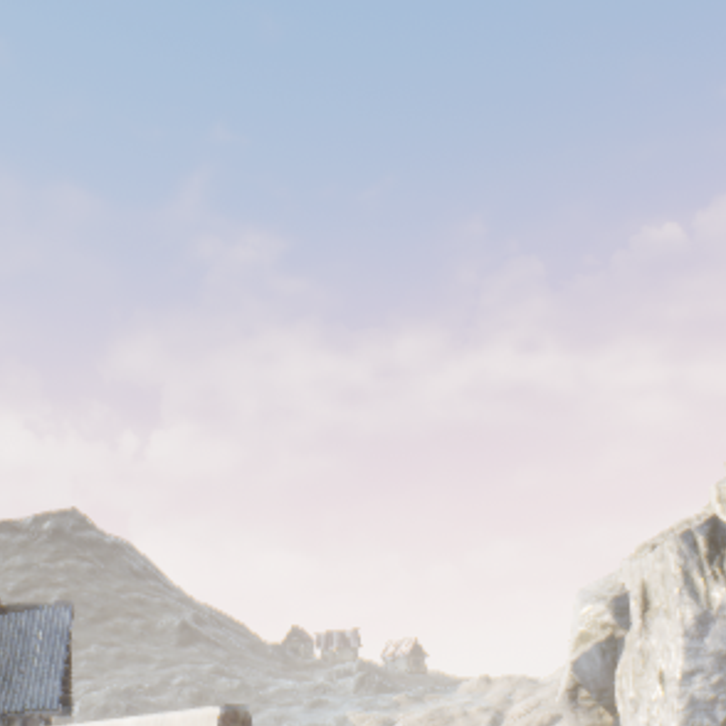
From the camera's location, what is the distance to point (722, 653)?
126 ft

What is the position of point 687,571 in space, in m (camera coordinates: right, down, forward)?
(14.74, 9.40, 41.03)

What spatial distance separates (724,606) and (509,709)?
164 feet

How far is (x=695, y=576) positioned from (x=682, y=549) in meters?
1.40

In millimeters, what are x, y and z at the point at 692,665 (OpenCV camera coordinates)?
(14010, 12929, 39027)

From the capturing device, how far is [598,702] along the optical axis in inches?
1866

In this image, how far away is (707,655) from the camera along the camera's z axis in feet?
127

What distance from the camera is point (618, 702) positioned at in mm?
45284

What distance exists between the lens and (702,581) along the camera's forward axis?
132ft

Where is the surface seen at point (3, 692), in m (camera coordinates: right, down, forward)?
(-10.15, 9.00, 22.02)

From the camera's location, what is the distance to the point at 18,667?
75.1 feet

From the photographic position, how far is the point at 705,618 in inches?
1544

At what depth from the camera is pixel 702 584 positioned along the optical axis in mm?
40231

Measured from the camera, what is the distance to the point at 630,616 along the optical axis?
45.7m
